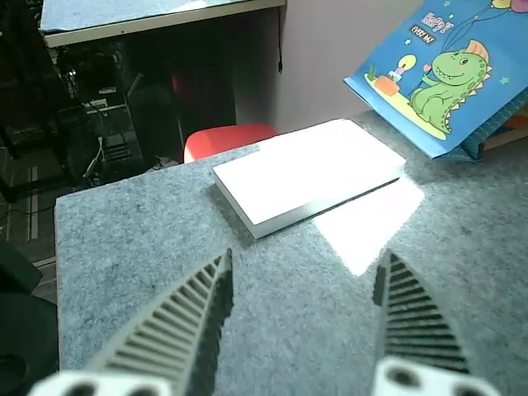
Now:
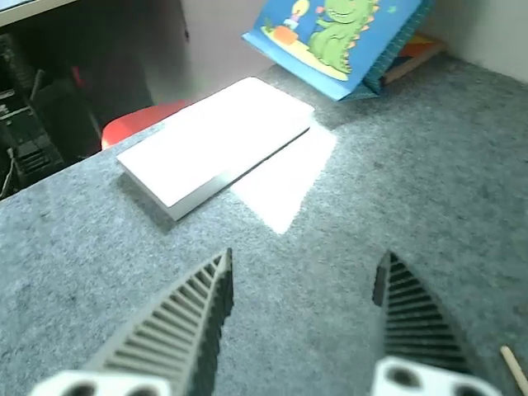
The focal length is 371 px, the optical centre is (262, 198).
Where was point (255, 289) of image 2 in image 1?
[323, 324]
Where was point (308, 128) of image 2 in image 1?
[398, 178]
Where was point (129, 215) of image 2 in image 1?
[214, 224]
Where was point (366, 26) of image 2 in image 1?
[474, 92]
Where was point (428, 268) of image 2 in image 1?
[509, 351]
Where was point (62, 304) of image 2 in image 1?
[143, 288]
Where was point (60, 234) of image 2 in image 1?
[150, 226]
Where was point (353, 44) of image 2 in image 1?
[457, 106]
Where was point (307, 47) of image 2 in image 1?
[407, 101]
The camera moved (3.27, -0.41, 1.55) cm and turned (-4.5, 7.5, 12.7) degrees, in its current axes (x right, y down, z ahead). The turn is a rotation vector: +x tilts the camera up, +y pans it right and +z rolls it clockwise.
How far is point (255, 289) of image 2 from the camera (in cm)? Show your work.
Match in image 1: (323, 324)
Lens distortion: small
Without the rotation = (323, 324) rotated by (4.5, -7.5, -12.7) degrees = (295, 280)
Shift in x = 295 - 255 = 40 px
Pixels from centre = 295 - 262 = 33 px
Depth = (focal length · move right - pixels from centre · move ahead) / shift = (371 · 3.27 - 33 · 1.55) / 40 = (1213.17 - 51.15) / 40 = 1162.02 / 40 = 29.1 cm
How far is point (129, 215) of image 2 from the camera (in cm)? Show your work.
Match in image 1: (214, 224)
Lens distortion: small
Without the rotation = (214, 224) rotated by (4.5, -7.5, -12.7) degrees = (168, 211)
Shift in x = 168 - 129 = 39 px
Pixels from centre = 168 - 262 = -94 px
Depth = (focal length · move right - pixels from centre · move ahead) / shift = (371 · 3.27 - (-94) · 1.55) / 39 = (1213.17 - (-145.7)) / 39 = 1358.87 / 39 = 34.8 cm
